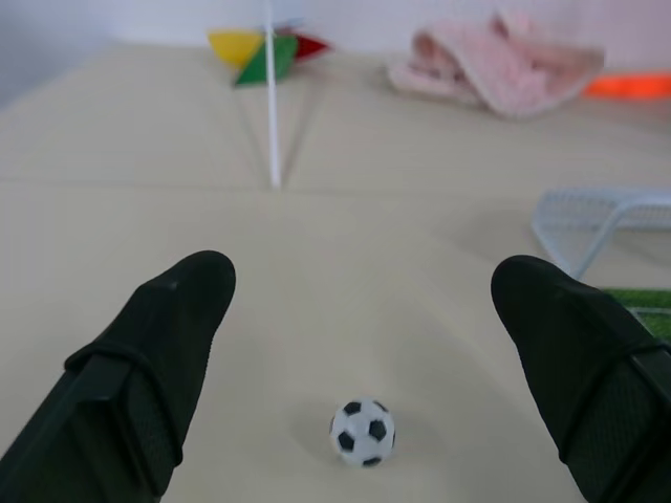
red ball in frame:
0.
